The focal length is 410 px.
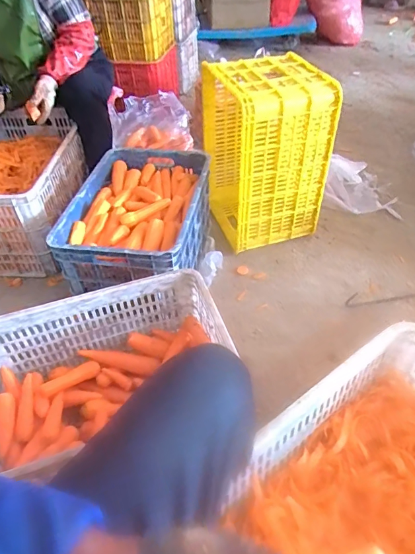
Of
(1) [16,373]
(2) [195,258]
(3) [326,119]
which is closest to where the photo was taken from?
(1) [16,373]

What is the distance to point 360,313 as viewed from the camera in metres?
1.180

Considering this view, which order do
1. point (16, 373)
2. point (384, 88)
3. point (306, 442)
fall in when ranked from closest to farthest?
point (306, 442) → point (16, 373) → point (384, 88)

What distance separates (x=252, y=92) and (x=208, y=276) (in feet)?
1.812

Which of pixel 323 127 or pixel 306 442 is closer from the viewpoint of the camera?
pixel 306 442

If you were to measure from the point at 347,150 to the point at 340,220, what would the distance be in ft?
1.519

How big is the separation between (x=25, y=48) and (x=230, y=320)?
4.093 ft

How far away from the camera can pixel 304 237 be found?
57.35 inches

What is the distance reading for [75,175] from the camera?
1.441 metres

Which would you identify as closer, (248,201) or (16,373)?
(16,373)

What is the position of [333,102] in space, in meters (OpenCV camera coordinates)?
(0.351, -0.487, 1.146)

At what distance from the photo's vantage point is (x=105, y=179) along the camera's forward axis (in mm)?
1400

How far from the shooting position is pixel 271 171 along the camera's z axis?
122.5 cm

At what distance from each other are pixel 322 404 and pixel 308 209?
81.7cm

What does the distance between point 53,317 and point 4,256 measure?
523 mm

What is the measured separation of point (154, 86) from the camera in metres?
2.069

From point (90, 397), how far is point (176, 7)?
1.962 m

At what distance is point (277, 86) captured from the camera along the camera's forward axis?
3.639 ft

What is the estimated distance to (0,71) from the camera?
4.781 ft

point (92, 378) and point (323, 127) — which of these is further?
point (323, 127)

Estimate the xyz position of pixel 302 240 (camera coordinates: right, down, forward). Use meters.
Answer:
(0.337, -0.127, 1.451)

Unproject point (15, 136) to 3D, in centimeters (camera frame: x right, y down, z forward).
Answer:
(-77.0, -56.4, 165.1)

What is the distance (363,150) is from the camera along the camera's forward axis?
1.853 metres
